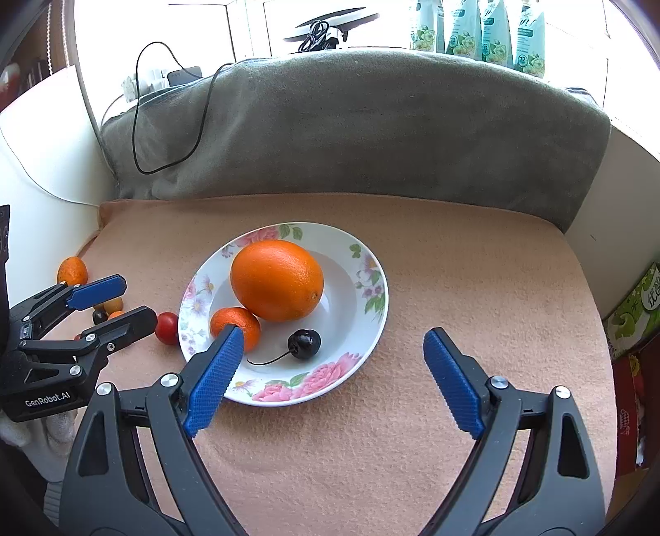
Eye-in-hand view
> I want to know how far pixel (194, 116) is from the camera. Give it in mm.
Roughly 256 millimeters.
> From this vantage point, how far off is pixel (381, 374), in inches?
Roughly 6.7 inches.
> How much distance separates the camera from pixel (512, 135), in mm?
Roughly 194 millimeters.
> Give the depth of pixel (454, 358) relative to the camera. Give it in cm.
Roughly 8.2 centimeters.
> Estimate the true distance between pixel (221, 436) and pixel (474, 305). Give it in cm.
Roughly 23.6 centimeters.
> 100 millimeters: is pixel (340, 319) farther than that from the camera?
Yep.
